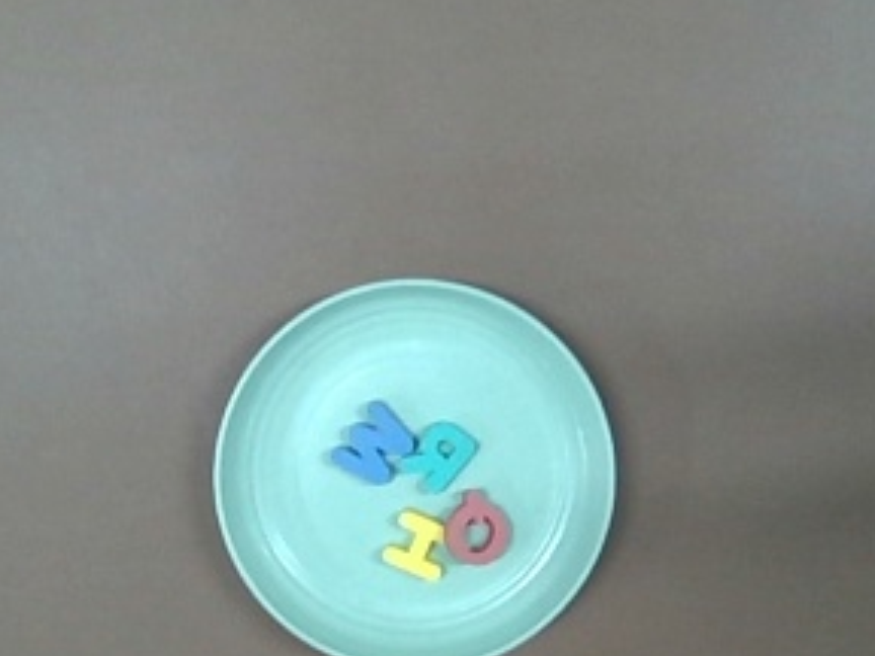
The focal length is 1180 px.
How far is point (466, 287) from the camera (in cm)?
57.7
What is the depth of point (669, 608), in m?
0.625
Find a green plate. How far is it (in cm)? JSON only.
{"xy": [302, 502], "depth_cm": 61.0}
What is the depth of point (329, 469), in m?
0.608
